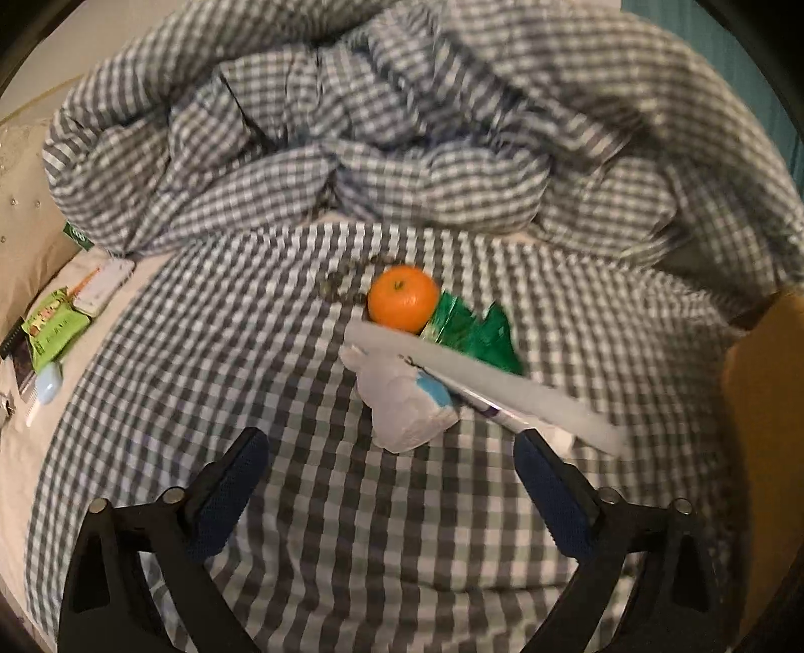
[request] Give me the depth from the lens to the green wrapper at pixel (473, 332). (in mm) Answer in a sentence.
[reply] The range from the camera to the green wrapper at pixel (473, 332) is 209 mm.
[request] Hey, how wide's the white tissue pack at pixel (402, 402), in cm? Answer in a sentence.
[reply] The width of the white tissue pack at pixel (402, 402) is 4.1 cm.
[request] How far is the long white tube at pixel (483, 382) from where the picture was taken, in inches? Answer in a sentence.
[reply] The estimated depth of the long white tube at pixel (483, 382) from the camera is 7.4 in.
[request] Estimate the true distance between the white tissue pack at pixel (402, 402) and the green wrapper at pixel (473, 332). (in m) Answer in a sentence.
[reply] distance from the white tissue pack at pixel (402, 402) to the green wrapper at pixel (473, 332) is roughly 0.079 m
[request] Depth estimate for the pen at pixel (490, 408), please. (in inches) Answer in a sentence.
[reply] The range from the camera to the pen at pixel (490, 408) is 7.2 in.
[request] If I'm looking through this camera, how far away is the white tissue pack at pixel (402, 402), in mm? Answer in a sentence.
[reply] The depth of the white tissue pack at pixel (402, 402) is 162 mm.
